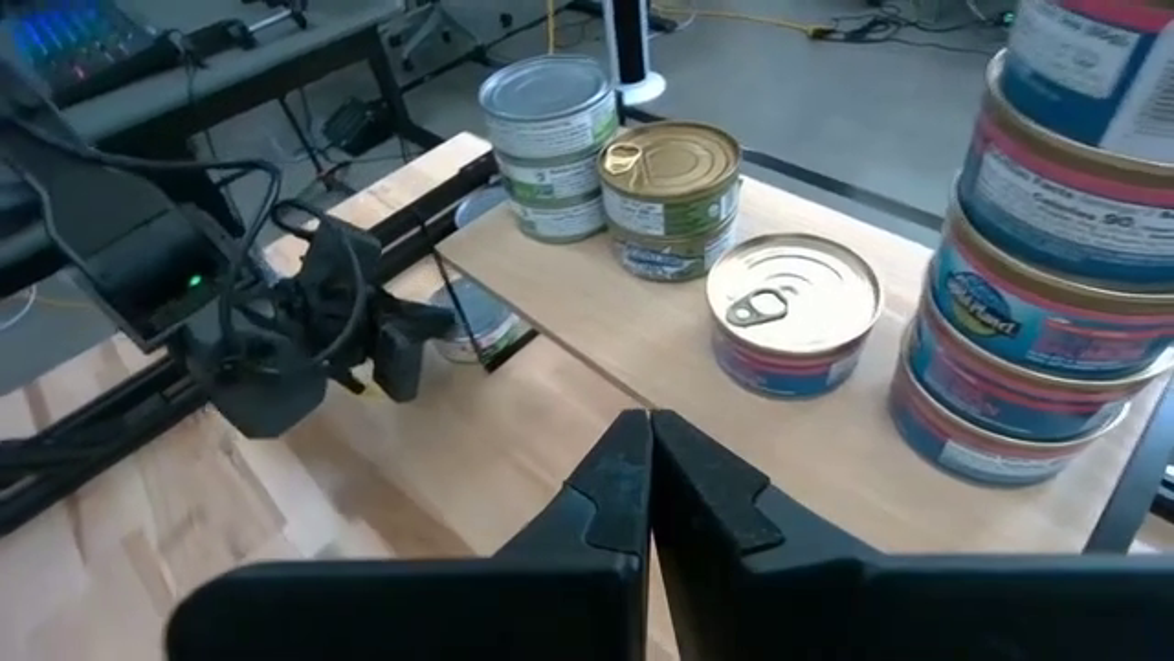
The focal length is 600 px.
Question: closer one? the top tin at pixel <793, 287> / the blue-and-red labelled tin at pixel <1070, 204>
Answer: the blue-and-red labelled tin

